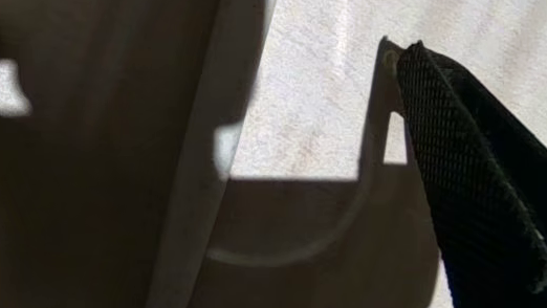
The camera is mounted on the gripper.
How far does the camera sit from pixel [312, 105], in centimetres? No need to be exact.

The estimated depth of pixel [312, 105] from the camera is 13 cm.

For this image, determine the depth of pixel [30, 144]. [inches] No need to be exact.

From where the picture was taken, pixel [30, 144] is about 5 in away.

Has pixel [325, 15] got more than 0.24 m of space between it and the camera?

no

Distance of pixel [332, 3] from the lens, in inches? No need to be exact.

In camera coordinates, pixel [332, 3] has a depth of 5 in.

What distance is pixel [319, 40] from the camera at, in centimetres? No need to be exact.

From the viewpoint of this photo, pixel [319, 40] is 13 cm away.

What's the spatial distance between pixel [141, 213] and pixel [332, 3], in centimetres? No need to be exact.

The actual distance between pixel [141, 213] and pixel [332, 3] is close to 5 cm.

